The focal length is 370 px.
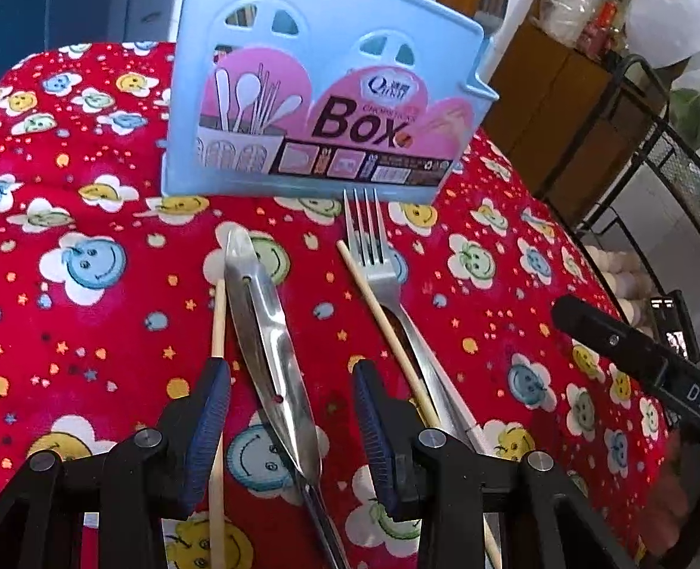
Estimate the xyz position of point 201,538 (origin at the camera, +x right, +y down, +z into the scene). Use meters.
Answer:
(-0.044, 0.084, 0.092)

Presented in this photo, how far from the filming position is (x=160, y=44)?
284 millimetres

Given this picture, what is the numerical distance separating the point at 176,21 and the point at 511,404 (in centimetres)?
151.4

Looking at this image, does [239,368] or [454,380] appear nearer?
[239,368]

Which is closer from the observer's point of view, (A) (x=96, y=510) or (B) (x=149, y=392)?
(A) (x=96, y=510)

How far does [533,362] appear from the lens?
20.2 centimetres

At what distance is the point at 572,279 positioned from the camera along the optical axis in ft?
0.921

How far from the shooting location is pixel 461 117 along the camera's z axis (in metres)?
0.201

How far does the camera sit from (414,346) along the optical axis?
174mm

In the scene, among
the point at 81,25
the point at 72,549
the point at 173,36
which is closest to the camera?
the point at 72,549

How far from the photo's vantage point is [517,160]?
3.248ft

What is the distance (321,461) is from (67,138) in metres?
0.245

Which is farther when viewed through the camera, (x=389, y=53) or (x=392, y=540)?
(x=389, y=53)

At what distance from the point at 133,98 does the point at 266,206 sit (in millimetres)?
183

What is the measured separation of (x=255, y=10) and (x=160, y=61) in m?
0.239

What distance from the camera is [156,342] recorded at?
128 mm

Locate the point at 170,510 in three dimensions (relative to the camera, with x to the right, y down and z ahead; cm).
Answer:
(-3.5, 4.8, 5.9)

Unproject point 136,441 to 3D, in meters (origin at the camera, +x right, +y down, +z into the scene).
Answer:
(-0.047, 0.037, 0.068)

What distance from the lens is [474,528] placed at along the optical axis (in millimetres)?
54

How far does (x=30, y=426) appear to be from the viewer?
0.280 feet

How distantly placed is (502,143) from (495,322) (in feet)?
3.468

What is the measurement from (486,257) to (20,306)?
0.870 feet

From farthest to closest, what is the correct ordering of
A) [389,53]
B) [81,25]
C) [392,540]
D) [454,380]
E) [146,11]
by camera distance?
[146,11]
[81,25]
[454,380]
[389,53]
[392,540]
